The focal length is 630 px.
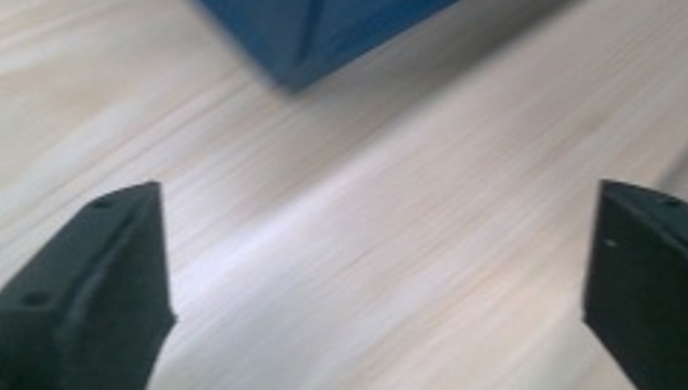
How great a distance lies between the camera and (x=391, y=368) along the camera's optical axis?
0.473 ft

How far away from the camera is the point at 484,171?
0.585 ft

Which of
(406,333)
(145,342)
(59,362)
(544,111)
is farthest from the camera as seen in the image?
(544,111)

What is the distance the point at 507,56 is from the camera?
20.2 cm

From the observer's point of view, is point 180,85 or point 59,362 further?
point 180,85

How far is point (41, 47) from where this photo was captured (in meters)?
0.165

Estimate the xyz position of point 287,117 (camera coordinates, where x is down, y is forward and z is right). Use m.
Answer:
(-0.021, 0.172, -0.016)

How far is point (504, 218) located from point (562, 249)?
17 mm

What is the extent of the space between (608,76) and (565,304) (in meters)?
0.086

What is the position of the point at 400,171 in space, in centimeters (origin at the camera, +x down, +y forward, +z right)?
(-0.6, 17.2, 1.5)

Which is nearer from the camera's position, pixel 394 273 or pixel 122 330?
pixel 122 330

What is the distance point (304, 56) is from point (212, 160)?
0.118 feet

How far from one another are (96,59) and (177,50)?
22 millimetres

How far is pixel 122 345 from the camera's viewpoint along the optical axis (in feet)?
0.246

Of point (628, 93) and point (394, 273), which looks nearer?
point (394, 273)

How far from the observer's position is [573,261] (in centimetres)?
17.0

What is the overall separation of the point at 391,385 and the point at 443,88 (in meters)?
0.091

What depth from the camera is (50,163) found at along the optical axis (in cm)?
14.9

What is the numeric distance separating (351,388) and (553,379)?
0.162 feet

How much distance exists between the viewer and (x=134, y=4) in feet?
0.586

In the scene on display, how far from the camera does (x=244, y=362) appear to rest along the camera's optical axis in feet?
0.454

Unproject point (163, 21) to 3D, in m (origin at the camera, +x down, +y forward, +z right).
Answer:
(-0.050, 0.178, -0.053)

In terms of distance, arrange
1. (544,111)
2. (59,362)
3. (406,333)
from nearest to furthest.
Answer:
(59,362)
(406,333)
(544,111)
